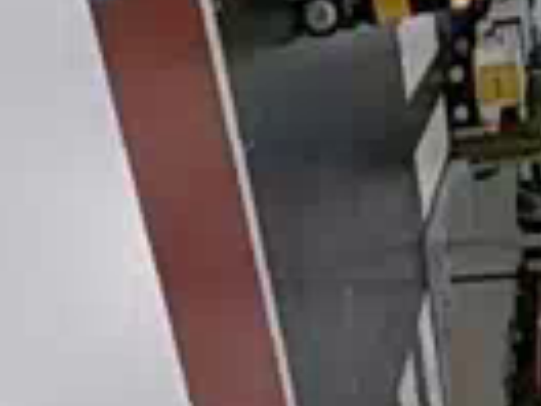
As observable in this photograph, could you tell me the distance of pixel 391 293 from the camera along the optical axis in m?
5.523

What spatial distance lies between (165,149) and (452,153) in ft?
20.658

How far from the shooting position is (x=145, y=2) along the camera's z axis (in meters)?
2.613

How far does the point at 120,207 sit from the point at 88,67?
0.310ft

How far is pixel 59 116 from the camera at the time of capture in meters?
0.533

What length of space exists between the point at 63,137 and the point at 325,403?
357.6 centimetres

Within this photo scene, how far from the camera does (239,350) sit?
3.015 metres

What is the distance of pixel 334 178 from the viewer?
4.547 m

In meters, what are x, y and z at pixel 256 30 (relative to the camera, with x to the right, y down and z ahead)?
(-0.073, -0.671, 3.618)

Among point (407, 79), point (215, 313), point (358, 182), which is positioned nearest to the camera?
point (215, 313)

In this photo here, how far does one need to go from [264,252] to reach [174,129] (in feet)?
2.720

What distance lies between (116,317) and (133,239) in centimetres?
6.1

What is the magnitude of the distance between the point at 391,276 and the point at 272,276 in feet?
7.326

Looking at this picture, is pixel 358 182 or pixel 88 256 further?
pixel 358 182

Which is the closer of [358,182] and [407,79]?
[358,182]

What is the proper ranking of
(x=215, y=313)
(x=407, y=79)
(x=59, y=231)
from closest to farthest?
(x=59, y=231), (x=215, y=313), (x=407, y=79)

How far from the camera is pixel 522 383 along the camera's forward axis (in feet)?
34.725

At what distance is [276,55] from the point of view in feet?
12.555

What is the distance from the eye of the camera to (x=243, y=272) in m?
3.159

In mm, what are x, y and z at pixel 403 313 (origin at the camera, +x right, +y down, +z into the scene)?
(826, 716, 5804)

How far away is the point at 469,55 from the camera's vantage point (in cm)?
893.6

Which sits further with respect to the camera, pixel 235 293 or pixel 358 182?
pixel 358 182

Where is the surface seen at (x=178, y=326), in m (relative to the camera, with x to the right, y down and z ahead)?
(-0.274, 0.360, 2.575)
